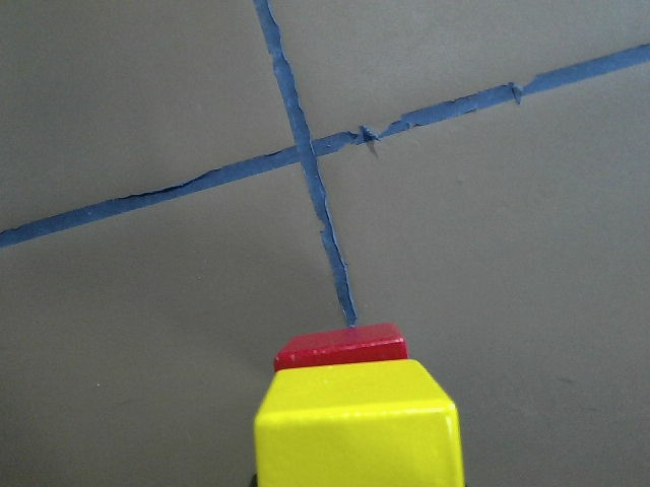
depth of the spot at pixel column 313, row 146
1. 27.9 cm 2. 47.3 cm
1. 27.9 cm
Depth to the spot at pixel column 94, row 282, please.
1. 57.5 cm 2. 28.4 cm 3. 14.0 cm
2. 28.4 cm
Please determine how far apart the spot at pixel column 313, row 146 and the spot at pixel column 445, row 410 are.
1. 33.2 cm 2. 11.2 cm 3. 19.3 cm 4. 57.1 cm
3. 19.3 cm
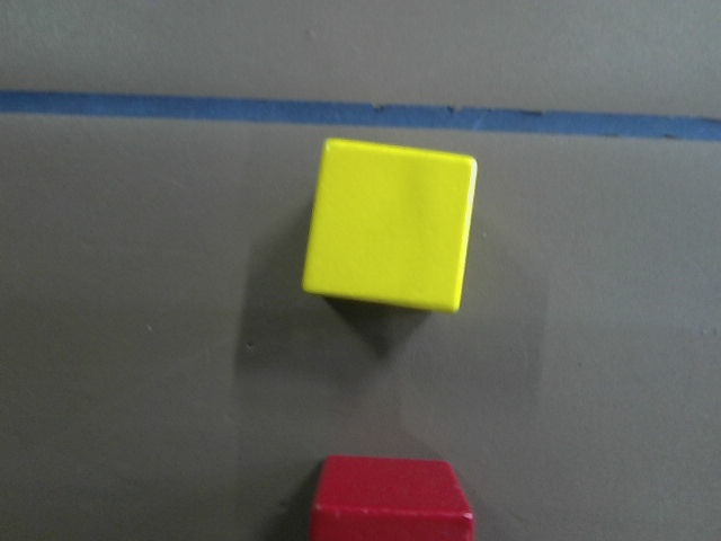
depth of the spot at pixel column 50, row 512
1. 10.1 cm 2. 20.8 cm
2. 20.8 cm
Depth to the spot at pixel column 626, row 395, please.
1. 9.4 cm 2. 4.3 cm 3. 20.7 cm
3. 20.7 cm
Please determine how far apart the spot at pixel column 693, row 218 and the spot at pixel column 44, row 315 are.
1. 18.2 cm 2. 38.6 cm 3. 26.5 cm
3. 26.5 cm
